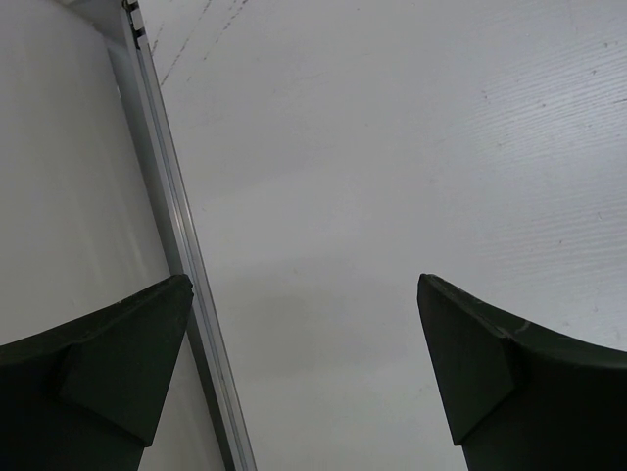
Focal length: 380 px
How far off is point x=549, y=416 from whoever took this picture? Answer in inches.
Depth: 2.6 in.
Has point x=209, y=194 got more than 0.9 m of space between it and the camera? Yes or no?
no
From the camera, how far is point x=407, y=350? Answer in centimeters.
35.8 cm.
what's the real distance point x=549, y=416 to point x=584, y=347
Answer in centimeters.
roughly 1.9 cm
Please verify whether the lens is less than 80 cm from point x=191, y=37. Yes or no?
yes
